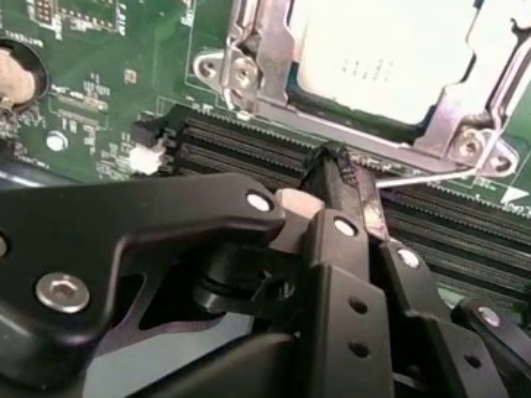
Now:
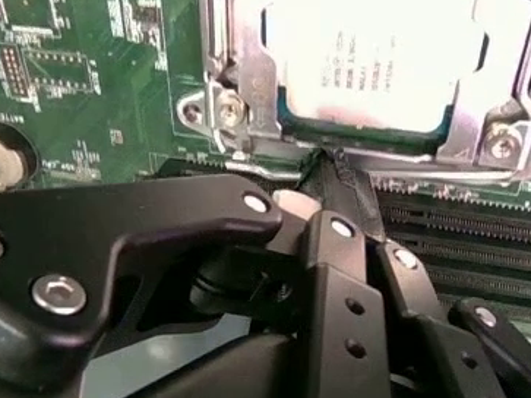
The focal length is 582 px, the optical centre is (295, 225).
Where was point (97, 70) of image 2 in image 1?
[125, 14]
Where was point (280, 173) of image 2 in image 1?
[276, 134]
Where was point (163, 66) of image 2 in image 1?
[188, 22]
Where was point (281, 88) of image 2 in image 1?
[294, 64]
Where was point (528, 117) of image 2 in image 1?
[494, 127]
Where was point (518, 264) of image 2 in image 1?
[460, 244]
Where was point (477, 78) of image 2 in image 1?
[460, 88]
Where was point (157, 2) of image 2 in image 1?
out of view
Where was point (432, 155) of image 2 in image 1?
[409, 144]
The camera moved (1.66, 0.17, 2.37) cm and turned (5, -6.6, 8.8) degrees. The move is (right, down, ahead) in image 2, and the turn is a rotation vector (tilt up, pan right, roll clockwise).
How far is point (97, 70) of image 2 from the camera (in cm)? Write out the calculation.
In image 1: (125, 14)
Lens distortion: small
Corrected for the turn = (125, 14) rotated by (-5, 6.6, -8.8) degrees = (174, 96)
Shift in x = 174 - 97 = 77 px
Pixels from centre = 174 - 295 = -121 px
Depth = (focal length * move right - pixels from centre * move ahead) / shift = (582 * 1.66 - (-121) * 2.37) / 77 = (966.12 - (-286.77)) / 77 = 1252.89 / 77 = 16.3 cm
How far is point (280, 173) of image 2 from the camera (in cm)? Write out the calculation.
In image 1: (276, 134)
Lens distortion: small
Corrected for the turn = (276, 134) rotated by (-5, 6.6, -8.8) degrees = (333, 184)
Shift in x = 333 - 280 = 53 px
Pixels from centre = 333 - 295 = 38 px
Depth = (focal length * move right - pixels from centre * move ahead) / shift = (582 * 1.66 - 38 * 2.37) / 53 = (966.12 - 90.06) / 53 = 876.06 / 53 = 16.5 cm
